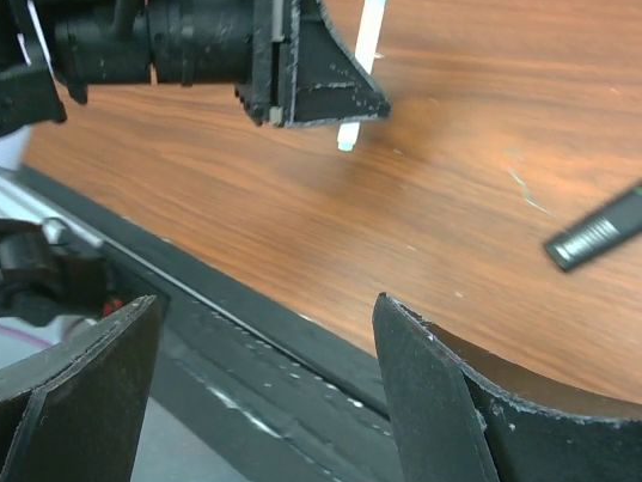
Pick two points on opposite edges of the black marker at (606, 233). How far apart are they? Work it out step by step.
Real size ~ 2.4 cm
Endpoints: (592, 213), (615, 246)
Size in the image = sqrt((615 - 592)**2 + (246 - 213)**2) = 40 px
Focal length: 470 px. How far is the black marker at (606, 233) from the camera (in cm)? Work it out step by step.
Depth = focal length * real size / size in the image = 470 * 2.4 / 40 = 28.2 cm
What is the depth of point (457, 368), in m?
0.09
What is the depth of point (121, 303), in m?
0.50
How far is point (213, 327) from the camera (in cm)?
44.6
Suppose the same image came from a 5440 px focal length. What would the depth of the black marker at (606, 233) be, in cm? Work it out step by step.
Depth = focal length * real size / size in the image = 5440 * 2.4 / 40 = 326.4 cm
